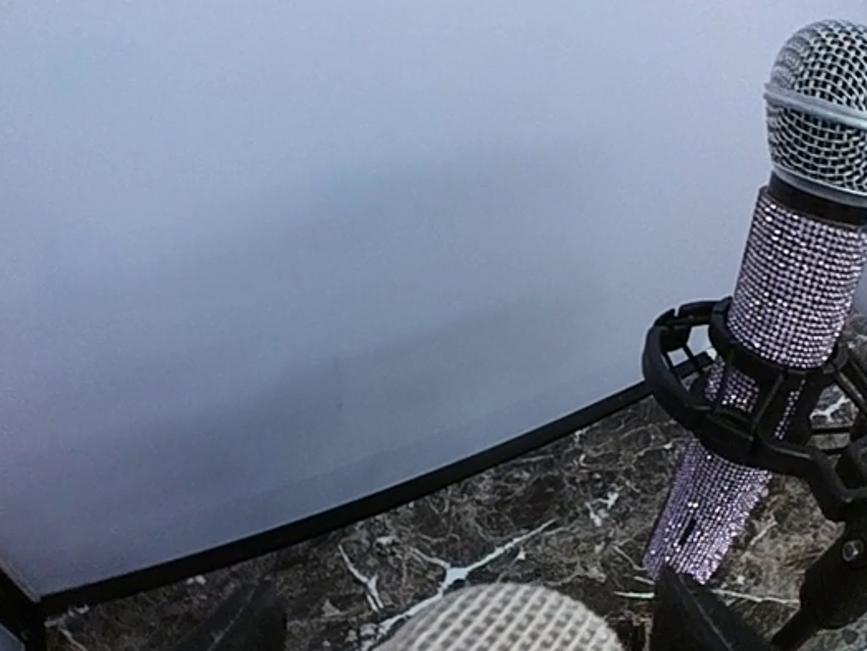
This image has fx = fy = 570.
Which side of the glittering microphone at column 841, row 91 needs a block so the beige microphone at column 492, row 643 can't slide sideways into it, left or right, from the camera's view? Left.
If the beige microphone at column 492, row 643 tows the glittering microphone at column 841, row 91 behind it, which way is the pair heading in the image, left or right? Left.
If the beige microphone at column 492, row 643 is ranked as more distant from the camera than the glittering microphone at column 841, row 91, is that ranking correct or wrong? Wrong.
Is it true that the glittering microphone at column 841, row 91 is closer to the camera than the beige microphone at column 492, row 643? No.
